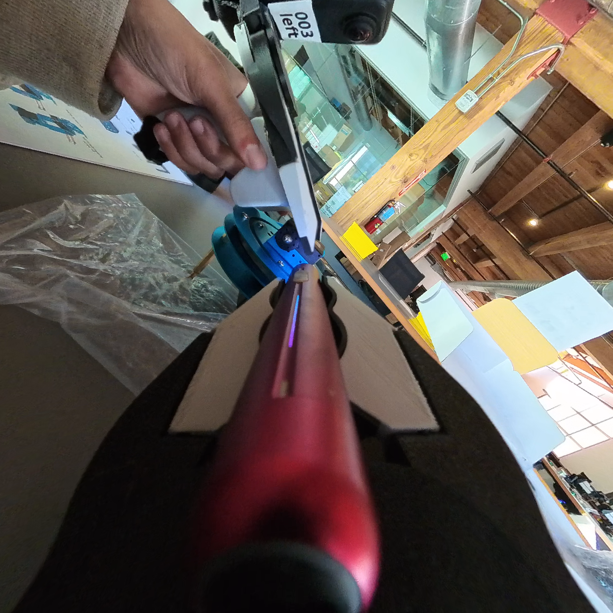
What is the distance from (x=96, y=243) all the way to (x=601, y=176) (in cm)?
530.2

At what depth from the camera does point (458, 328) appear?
509 millimetres

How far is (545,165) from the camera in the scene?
11.776 feet

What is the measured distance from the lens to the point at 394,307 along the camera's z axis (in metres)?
1.21

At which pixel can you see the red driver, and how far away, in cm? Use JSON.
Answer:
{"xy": [291, 431], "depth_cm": 4.5}

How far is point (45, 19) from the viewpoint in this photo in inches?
5.30

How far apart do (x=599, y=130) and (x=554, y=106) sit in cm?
91.0

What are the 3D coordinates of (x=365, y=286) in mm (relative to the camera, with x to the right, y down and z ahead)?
(321, -109, 1410)

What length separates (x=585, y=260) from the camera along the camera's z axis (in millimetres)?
4788

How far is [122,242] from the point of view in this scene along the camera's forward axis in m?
0.19

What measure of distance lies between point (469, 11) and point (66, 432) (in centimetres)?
343.3

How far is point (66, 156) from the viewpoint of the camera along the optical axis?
0.692 feet

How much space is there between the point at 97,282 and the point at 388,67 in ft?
16.58

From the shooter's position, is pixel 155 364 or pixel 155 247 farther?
pixel 155 247

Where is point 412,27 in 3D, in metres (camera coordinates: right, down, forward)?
(1.442, -3.795, 3.504)

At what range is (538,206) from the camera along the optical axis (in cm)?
481.8

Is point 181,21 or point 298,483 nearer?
point 298,483

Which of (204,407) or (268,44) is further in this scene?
(268,44)
